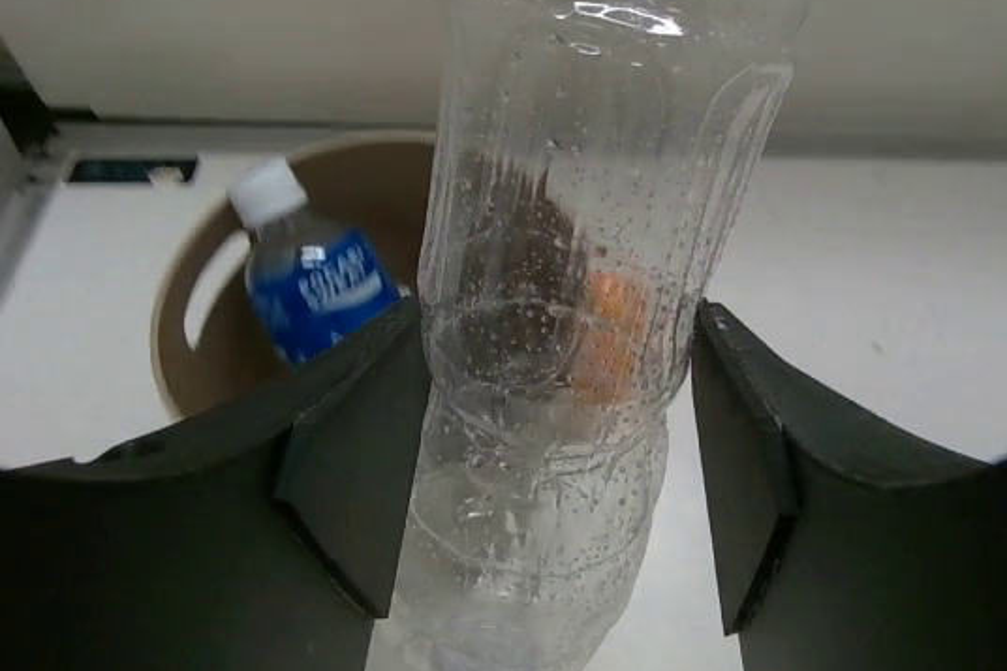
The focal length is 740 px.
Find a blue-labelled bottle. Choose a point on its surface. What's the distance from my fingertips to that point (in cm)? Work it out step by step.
Where the fingertips would meet: at (560, 317), depth ≈ 14.9 cm
Blue-labelled bottle: at (320, 282), depth ≈ 33.6 cm
Ahead = object depth - fingertip depth = 33.6 - 14.9 = 18.7 cm
Right of the fingertips ≈ -11.6 cm
Down from the fingertips ≈ 0.5 cm
Total distance = √(ahead² + right² + down²) = √(18.7² + (-11.6)² + 0.5²) = 22.0 cm
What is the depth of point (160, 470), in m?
0.062
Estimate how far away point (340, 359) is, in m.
0.108
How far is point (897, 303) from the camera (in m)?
0.657
